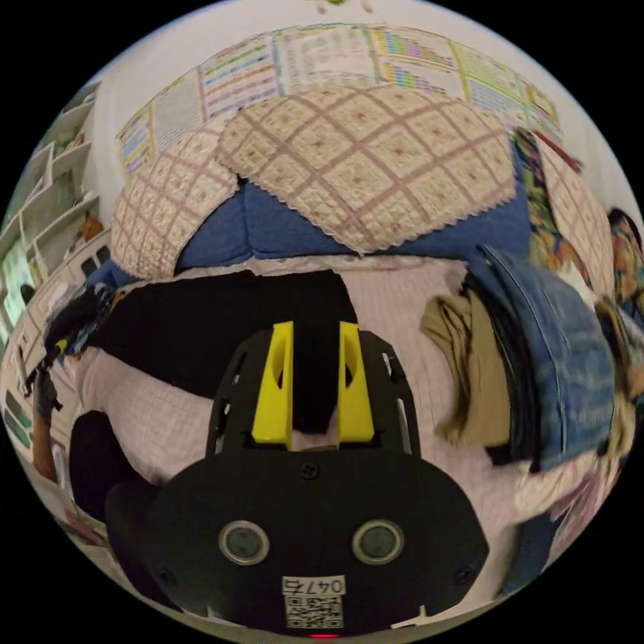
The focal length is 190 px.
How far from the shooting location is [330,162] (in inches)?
17.07

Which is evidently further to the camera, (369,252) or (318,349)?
(369,252)

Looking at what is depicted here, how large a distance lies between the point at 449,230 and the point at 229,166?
797mm

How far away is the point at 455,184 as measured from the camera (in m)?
0.386

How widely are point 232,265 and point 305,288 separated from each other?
0.417 meters

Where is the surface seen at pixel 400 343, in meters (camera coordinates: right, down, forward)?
(0.151, 0.033, 0.347)

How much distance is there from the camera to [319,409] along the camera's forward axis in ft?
0.860

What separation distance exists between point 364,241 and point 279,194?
30.5cm

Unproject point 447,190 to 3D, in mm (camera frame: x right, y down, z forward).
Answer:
(368, -403, 399)

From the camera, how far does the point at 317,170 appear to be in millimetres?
449

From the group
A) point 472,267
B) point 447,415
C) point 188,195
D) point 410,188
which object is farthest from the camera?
point 188,195

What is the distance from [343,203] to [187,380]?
1.936 feet

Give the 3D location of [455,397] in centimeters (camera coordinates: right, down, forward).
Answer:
(22.2, 11.8, 25.7)

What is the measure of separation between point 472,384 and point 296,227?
0.594 meters

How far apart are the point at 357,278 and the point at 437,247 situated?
0.292 metres

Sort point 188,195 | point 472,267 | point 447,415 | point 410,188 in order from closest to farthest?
point 447,415 < point 472,267 < point 410,188 < point 188,195

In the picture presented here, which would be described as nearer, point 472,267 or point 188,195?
point 472,267

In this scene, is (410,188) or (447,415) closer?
(447,415)

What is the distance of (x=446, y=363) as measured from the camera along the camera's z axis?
0.992 feet

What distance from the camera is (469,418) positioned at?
18.6 cm

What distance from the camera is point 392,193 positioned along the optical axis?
43.8cm

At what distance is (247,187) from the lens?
0.546m

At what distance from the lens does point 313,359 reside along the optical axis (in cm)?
32.4
